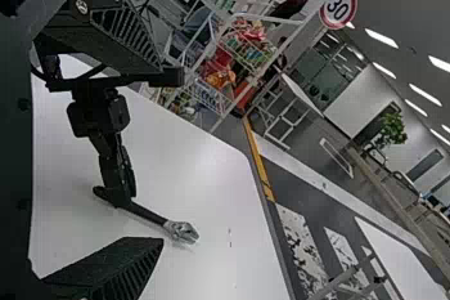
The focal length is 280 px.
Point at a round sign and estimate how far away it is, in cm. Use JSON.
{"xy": [341, 16], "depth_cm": 309.1}
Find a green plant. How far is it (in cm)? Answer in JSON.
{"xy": [394, 137], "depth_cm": 692.2}
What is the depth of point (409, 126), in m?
7.047
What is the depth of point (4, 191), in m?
0.085
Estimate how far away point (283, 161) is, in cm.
359.4
